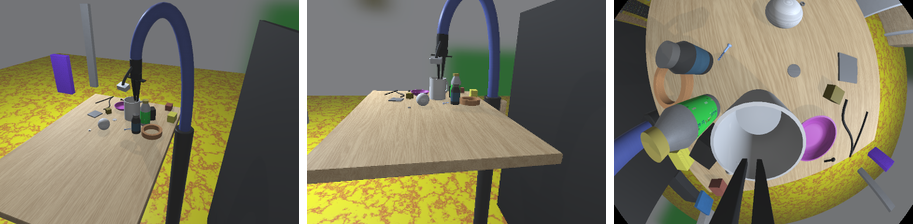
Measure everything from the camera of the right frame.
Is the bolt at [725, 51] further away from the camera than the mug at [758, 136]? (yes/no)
No.
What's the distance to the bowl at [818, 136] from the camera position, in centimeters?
20.3 centimeters.
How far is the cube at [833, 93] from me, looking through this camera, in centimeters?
15.6 centimeters.
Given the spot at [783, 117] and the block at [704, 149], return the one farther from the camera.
The spot at [783, 117].
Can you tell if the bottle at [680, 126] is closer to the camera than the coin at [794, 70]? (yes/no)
Yes.
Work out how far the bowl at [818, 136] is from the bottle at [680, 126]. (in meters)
0.231 meters.
